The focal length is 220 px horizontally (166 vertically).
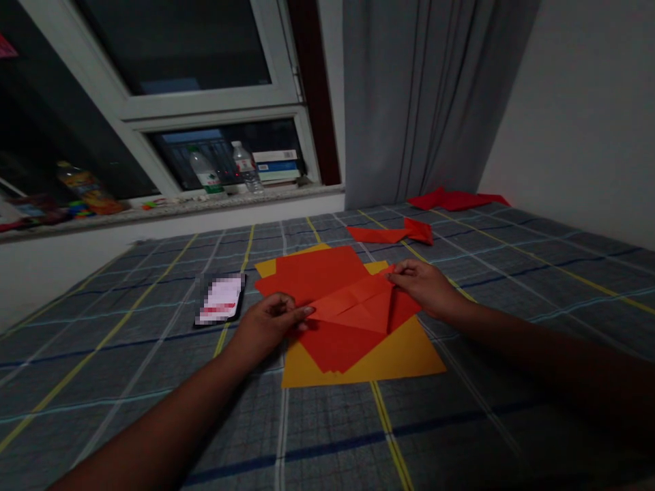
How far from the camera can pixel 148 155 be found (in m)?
0.791

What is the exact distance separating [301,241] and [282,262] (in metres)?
0.139

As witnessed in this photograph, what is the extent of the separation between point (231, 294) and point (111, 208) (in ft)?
2.397

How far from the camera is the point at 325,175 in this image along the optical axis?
0.823 metres

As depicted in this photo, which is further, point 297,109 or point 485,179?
point 485,179

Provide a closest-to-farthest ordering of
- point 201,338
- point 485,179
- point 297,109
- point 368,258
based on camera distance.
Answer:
point 201,338 < point 368,258 < point 297,109 < point 485,179

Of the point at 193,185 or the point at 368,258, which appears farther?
the point at 193,185

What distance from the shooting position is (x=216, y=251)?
686mm

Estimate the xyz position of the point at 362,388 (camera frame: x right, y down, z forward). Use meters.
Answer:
(0.043, 0.233, 0.265)

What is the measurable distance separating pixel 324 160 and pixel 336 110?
19.1cm

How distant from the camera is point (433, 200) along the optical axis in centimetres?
84.6

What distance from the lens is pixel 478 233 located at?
23.23 inches

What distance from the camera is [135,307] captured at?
1.551 ft

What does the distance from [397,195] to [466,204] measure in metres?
0.255

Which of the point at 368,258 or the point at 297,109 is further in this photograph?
the point at 297,109

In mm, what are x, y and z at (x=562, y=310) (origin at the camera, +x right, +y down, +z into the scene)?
(362, 132, 326)

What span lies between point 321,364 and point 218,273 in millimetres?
392

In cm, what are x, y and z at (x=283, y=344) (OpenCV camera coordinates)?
(-6.7, 20.3, 33.8)

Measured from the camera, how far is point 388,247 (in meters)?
0.585

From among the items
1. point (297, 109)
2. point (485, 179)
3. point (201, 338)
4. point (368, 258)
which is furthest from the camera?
point (485, 179)

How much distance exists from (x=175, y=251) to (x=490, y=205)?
1.078 meters

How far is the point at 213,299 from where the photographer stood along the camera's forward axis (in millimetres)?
462

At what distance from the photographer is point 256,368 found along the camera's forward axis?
305 mm
